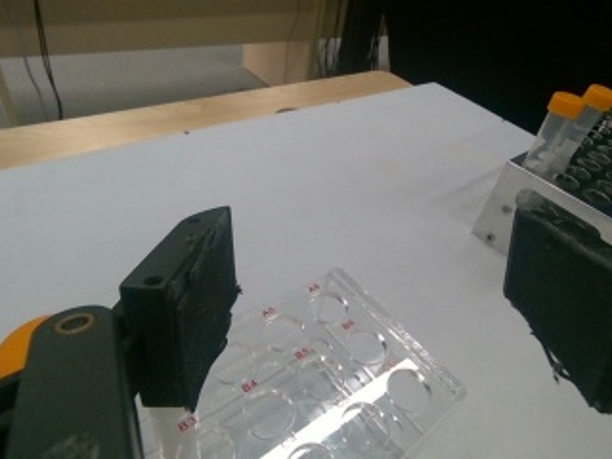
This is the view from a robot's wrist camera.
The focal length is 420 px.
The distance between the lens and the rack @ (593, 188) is 28.9 centimetres.
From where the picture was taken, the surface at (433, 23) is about 130.5 centimetres away.
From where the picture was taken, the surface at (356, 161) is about 41.6 centimetres away.
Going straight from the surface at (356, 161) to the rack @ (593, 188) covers 20.6 centimetres.
